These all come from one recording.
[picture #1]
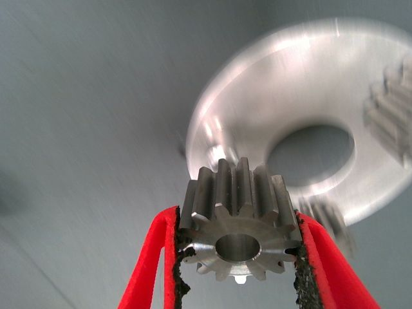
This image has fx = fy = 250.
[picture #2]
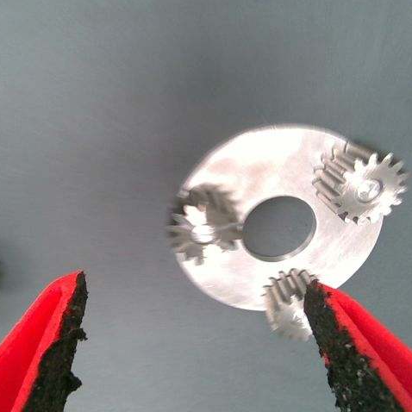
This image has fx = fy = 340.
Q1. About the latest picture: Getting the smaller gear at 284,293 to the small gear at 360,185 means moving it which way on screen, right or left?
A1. Right.

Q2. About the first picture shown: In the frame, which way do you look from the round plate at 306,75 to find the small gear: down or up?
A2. Down.

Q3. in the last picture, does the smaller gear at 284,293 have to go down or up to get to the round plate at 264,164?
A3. Up.

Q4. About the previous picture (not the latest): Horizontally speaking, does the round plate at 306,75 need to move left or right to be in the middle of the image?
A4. Left.

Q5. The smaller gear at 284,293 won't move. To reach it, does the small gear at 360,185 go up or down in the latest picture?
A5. Down.

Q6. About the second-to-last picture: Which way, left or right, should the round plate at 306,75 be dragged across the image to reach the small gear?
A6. Left.

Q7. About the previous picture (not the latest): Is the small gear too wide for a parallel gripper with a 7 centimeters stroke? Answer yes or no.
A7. No.

